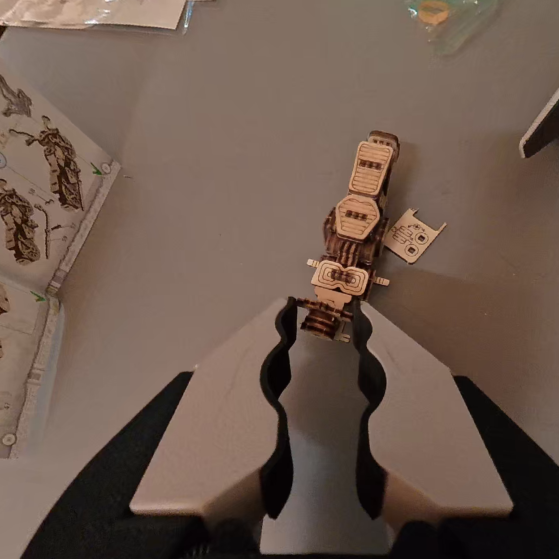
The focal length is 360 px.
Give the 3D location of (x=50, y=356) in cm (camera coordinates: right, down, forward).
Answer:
(-11.7, 4.3, 20.4)

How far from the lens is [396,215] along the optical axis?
0.203m

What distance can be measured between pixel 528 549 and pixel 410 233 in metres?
0.165

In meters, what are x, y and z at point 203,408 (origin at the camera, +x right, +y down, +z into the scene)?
(-0.017, 0.030, 0.083)

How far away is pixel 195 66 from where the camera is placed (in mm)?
278

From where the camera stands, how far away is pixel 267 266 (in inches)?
8.04

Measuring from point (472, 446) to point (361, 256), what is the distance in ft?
0.356

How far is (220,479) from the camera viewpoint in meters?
0.065

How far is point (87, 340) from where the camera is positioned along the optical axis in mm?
205

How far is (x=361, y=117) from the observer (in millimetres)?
237

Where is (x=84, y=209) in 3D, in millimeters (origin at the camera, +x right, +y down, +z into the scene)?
(-107, -36, 233)

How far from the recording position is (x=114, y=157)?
256 mm

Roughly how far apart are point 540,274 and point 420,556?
0.177 metres

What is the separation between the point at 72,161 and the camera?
22.9cm

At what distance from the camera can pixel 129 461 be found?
7.1cm
